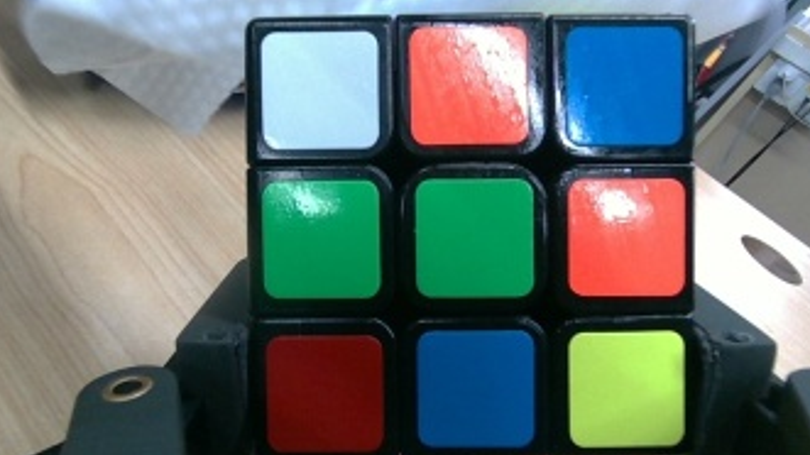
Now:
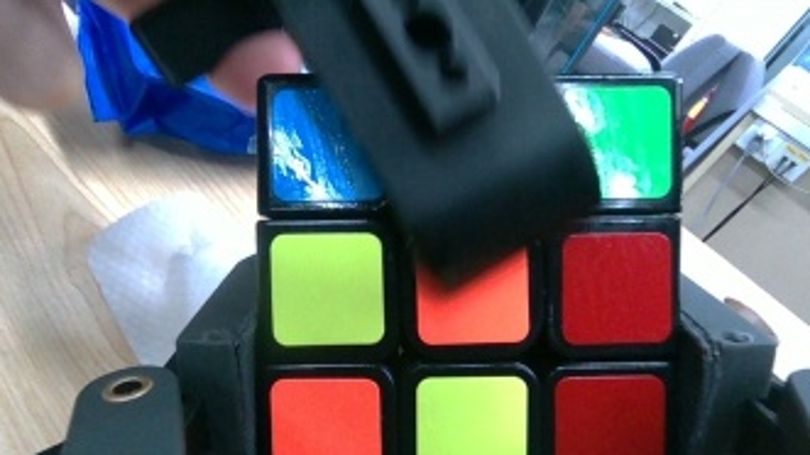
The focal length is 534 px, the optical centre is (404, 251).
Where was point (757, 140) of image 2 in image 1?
[777, 82]
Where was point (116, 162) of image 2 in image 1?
[80, 106]
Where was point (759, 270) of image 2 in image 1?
[780, 218]
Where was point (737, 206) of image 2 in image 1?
[757, 153]
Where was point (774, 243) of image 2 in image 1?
[795, 189]
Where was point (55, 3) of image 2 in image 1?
out of view
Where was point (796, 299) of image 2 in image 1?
out of view
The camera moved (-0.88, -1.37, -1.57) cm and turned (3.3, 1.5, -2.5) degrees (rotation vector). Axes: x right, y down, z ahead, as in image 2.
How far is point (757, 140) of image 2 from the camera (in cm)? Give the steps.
Same point in image 1: (777, 82)
Lens distortion: small
Corrected for the turn = (777, 82) rotated by (-3.3, -1.5, 2.5) degrees = (757, 133)
Disparity in y = 133 - 140 = -7 px, too small to triangulate
Depth ~ 136.9 cm
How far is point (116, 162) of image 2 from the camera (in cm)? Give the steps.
Same point in image 1: (80, 106)
Lens distortion: small
Corrected for the turn = (80, 106) rotated by (-3.3, -1.5, 2.5) degrees = (72, 122)
Disparity in x = 72 - 116 = -44 px
Pixels from centre = 72 - 404 = -332 px
Depth = (focal length * move right - pixels from centre * move ahead) / disparity = (534 * (-0.88) - (-332) * (-1.57)) / (-44) = (-469.92 - 521.24) / (-44) = -991.16 / (-44) = 22.5 cm
